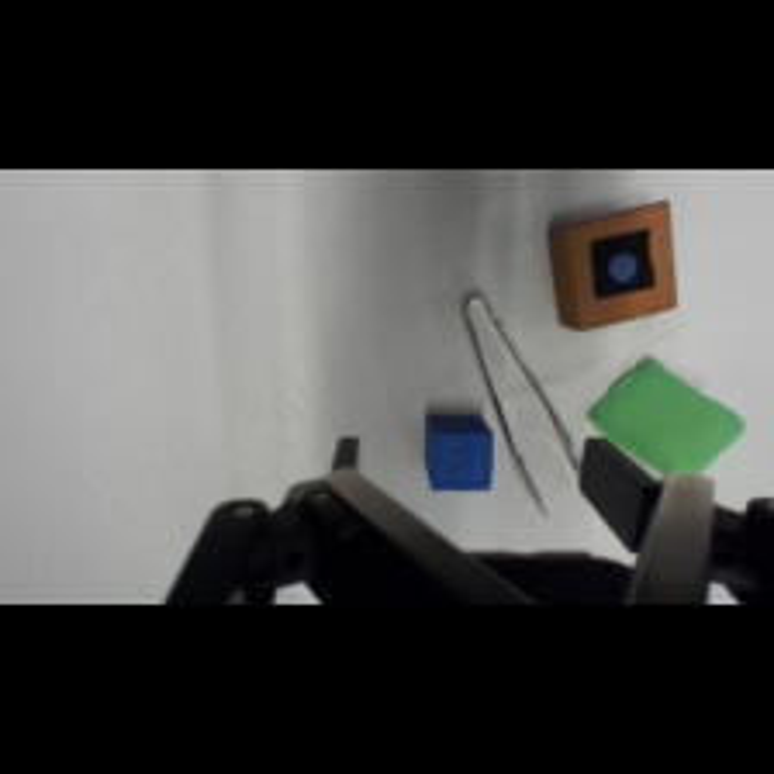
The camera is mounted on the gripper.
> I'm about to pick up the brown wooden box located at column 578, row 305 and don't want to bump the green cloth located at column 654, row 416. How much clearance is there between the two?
about 5.6 cm
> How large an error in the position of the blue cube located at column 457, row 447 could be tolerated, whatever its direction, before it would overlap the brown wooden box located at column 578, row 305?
about 11.3 cm
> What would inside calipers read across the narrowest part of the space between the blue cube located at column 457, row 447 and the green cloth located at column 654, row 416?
about 11.3 cm
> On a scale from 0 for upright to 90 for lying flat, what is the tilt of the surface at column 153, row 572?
about 90 deg
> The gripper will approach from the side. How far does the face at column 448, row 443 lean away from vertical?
about 89 deg
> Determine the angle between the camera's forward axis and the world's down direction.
about 13 deg
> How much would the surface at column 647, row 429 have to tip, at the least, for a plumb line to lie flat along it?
about 61 deg
